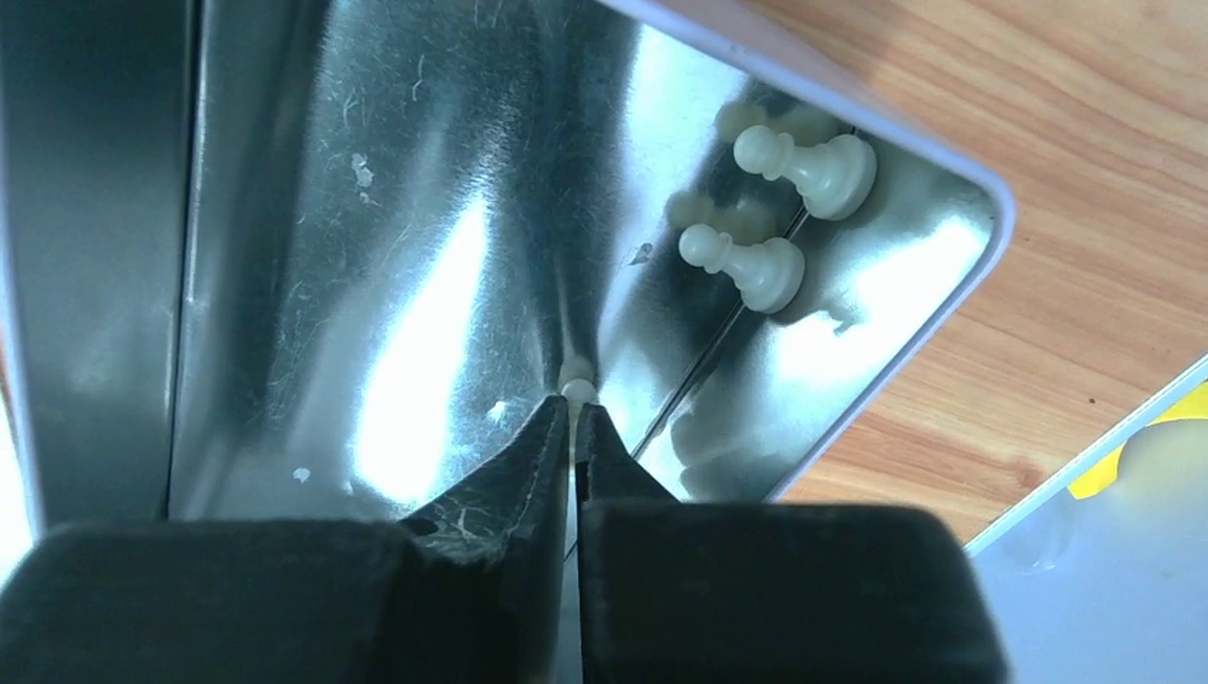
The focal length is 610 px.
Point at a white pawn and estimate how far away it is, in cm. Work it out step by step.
Pixel: (765, 267)
Edges: (700, 224), (795, 294)
Apparent size = √((795 − 700)² + (294 − 224)²) = 118 px
Physical size ≈ 2.5 cm
Distance from the camera = focal length × physical size ÷ apparent size = 610 × 2.5 ÷ 118 = 12.9 cm
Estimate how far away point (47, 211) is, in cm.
11.9
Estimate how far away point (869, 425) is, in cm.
17.7
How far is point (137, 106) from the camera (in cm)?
10.9
